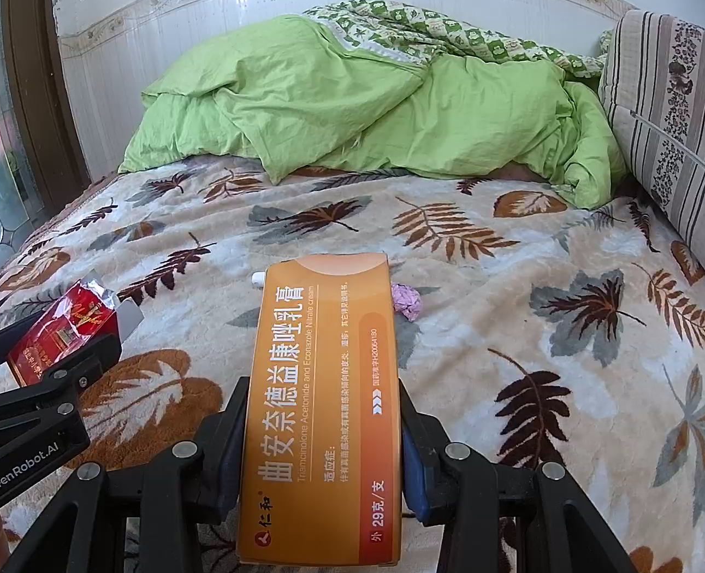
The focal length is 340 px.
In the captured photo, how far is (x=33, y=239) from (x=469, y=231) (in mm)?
789

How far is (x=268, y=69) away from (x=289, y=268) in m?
0.560

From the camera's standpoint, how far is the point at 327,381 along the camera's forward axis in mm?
97

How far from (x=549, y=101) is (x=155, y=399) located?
28.64 inches

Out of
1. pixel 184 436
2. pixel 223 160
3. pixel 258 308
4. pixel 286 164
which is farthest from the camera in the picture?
pixel 223 160

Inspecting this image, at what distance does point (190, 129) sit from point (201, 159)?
76 millimetres

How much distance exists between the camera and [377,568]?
122mm

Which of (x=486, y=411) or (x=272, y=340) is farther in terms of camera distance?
(x=486, y=411)

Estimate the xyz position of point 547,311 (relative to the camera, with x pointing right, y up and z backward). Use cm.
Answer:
(18.5, -2.2, -27.7)

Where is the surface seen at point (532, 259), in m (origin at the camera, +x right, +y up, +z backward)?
(0.189, 0.029, -0.313)

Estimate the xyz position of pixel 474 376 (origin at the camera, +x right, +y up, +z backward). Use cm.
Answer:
(8.9, -6.3, -22.4)

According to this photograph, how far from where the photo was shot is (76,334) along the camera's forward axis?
13.8 cm

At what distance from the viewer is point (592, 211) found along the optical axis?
44.0 cm

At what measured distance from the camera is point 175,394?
0.681ft

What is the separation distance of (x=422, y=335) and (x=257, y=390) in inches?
7.12

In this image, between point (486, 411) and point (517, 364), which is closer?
point (486, 411)

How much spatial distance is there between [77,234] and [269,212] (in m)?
0.366

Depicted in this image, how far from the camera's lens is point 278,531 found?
0.071 m

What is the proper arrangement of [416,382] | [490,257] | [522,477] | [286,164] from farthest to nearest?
[286,164] > [490,257] > [416,382] > [522,477]

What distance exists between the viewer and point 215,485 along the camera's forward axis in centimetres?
6.4

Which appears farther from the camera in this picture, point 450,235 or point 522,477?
point 450,235

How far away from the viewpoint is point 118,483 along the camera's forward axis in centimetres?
5.7

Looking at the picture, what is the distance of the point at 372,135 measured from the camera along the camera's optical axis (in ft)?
1.826
